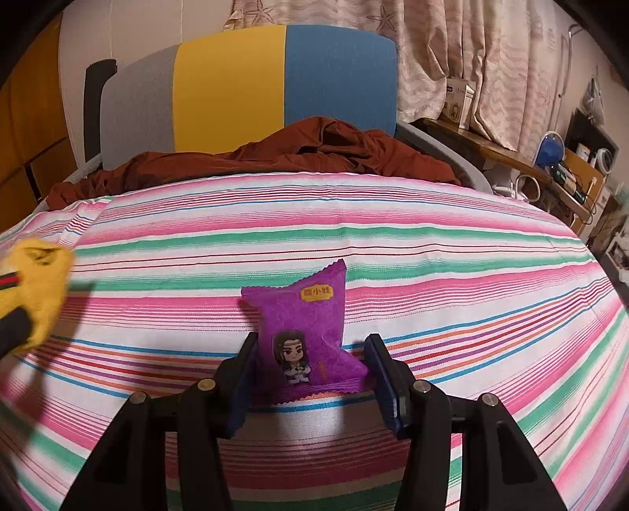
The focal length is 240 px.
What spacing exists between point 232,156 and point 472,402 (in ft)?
1.622

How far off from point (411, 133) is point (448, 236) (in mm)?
594

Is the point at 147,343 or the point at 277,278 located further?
the point at 277,278

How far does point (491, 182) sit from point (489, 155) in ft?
0.595

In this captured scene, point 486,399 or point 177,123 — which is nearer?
point 486,399

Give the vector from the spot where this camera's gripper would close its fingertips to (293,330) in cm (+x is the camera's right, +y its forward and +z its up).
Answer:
(-0.9, -3.0, 1.3)

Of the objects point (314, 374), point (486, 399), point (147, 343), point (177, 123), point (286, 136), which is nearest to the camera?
point (486, 399)

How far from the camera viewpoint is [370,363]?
10.3cm

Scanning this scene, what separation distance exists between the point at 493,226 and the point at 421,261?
150 millimetres

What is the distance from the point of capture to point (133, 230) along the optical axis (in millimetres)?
190

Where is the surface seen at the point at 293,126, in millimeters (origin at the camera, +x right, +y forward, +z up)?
(-36, 387, 274)

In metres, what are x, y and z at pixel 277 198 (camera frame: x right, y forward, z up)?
(-0.035, 0.228, 0.075)

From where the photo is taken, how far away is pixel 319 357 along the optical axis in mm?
93

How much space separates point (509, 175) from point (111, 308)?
42.18 inches

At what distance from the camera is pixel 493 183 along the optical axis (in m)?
0.667

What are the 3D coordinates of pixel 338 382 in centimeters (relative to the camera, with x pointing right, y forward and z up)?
(1.0, 9.2, -4.4)

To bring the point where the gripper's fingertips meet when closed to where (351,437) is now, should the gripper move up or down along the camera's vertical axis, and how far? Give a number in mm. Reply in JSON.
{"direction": "down", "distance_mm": 39}

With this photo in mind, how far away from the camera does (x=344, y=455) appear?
0.087 meters

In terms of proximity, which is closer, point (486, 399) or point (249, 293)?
point (486, 399)

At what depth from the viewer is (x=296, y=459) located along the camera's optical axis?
85mm

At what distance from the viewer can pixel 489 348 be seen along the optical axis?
0.406ft

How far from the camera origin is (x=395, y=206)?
22.8 cm

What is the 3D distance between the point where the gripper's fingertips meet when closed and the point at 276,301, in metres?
0.037

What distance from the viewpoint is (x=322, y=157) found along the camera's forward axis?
0.379 meters

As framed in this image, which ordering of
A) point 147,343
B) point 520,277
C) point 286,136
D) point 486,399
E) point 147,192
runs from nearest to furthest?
1. point 486,399
2. point 147,343
3. point 520,277
4. point 147,192
5. point 286,136

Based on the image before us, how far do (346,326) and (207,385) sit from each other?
0.085m

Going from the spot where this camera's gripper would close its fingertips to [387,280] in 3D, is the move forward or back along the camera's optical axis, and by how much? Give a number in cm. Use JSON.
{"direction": "forward", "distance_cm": 3.2}
